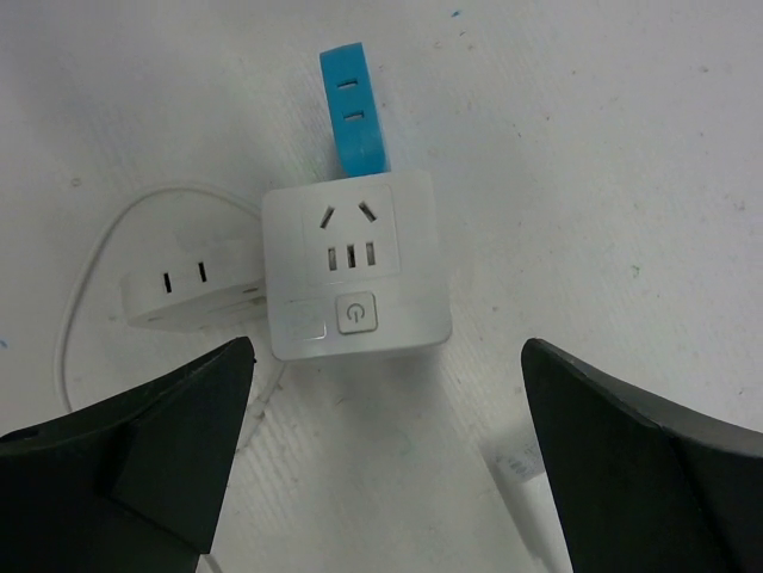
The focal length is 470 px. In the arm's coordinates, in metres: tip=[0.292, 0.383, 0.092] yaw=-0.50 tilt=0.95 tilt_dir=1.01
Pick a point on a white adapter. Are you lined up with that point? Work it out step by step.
White adapter: pixel (191, 287)
Spot straight below the gripper: (386, 350)
Offset right in the image ≈ -0.066 m
Offset up in the image ≈ 0.020 m
Image right, in the arm's axes = (cos(yaw), sin(yaw)) = (cos(-0.50), sin(-0.50)) = (0.878, -0.479)
Image up, in the arm's axes = (-sin(yaw), cos(yaw)) = (0.479, 0.878)
Move = offset right × image right + offset up × image up = -0.066 × (0.878, -0.479) + 0.020 × (0.479, 0.878) = (-0.048, 0.049) m
Goal = tip + move = (0.292, 0.383) + (-0.048, 0.049) = (0.244, 0.432) m
Length of the move = √((-0.048)² + 0.049²) = 0.069 m
Lined up (within 0.02 m)? 0.069 ≥ 0.02, so no
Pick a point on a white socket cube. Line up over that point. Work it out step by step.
White socket cube: pixel (354, 265)
Spot straight below the gripper: (386, 350)
Offset right in the image ≈ -0.010 m
Offset up in the image ≈ 0.026 m
Image right, in the arm's axes = (cos(yaw), sin(yaw)) = (cos(-0.50), sin(-0.50)) = (0.878, -0.479)
Image up, in the arm's axes = (-sin(yaw), cos(yaw)) = (0.479, 0.878)
Move = offset right × image right + offset up × image up = -0.010 × (0.878, -0.479) + 0.026 × (0.479, 0.878) = (0.004, 0.028) m
Goal = tip + move = (0.292, 0.383) + (0.004, 0.028) = (0.296, 0.411) m
Length of the move = √(0.004² + 0.028²) = 0.028 m
Lined up before the move (within 0.02 m)? 0.028 ≥ 0.02, so no
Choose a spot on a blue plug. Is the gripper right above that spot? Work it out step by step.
Blue plug: pixel (354, 108)
Spot straight below the gripper: (386, 350)
Offset right in the image ≈ -0.011 m
Offset up in the image ≈ 0.083 m
Image right, in the arm's axes = (cos(yaw), sin(yaw)) = (cos(-0.50), sin(-0.50)) = (0.878, -0.479)
Image up, in the arm's axes = (-sin(yaw), cos(yaw)) = (0.479, 0.878)
Move = offset right × image right + offset up × image up = -0.011 × (0.878, -0.479) + 0.083 × (0.479, 0.878) = (0.030, 0.078) m
Goal = tip + move = (0.292, 0.383) + (0.030, 0.078) = (0.322, 0.461) m
Length of the move = √(0.030² + 0.078²) = 0.084 m
Lined up (within 0.02 m)? 0.084 ≥ 0.02, so no
